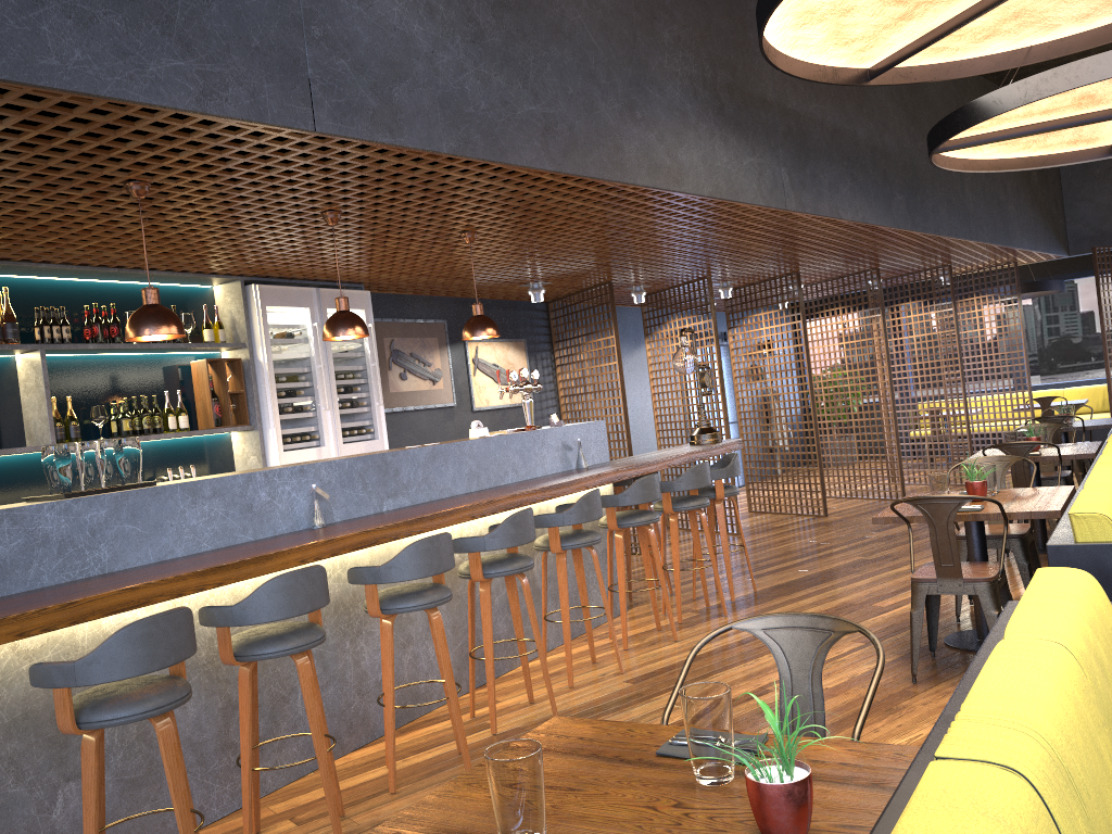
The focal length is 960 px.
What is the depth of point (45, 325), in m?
5.571
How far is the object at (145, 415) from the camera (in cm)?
606.8
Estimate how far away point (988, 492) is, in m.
5.474
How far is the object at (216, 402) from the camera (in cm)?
658.5
